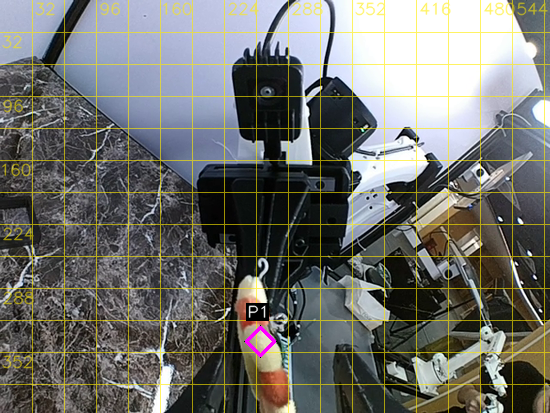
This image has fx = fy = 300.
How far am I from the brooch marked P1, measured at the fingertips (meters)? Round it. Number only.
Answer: 0.01
